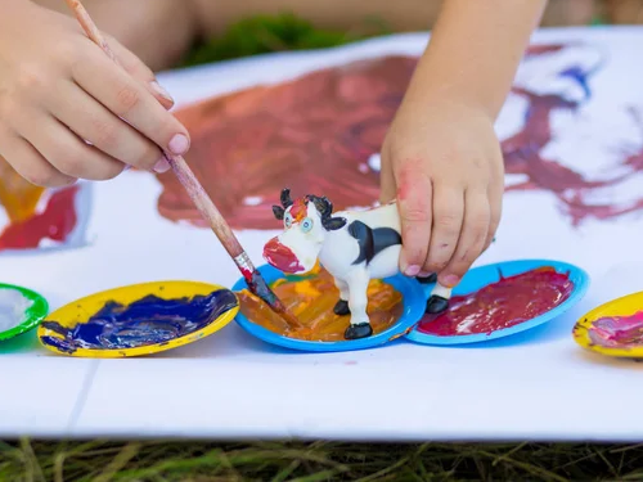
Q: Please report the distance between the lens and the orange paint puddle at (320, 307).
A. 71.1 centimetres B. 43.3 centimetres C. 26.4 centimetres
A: A
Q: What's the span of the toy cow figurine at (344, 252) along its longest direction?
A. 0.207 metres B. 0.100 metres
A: B
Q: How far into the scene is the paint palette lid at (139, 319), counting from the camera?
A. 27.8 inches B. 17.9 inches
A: A
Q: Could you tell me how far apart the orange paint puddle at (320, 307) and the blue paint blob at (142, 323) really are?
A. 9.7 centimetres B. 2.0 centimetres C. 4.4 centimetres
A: A
